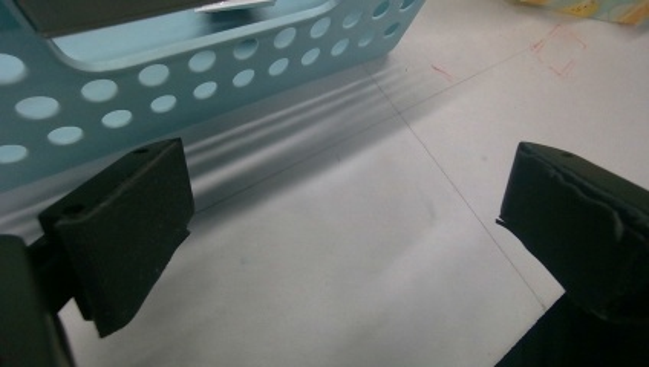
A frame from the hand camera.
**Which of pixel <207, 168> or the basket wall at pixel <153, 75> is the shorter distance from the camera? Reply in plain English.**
It looks like the basket wall at pixel <153, 75> is nearer.

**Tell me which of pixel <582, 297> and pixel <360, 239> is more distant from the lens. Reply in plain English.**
Pixel <360, 239> is farther.

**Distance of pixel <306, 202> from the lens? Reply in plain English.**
Close to 13.6 cm.

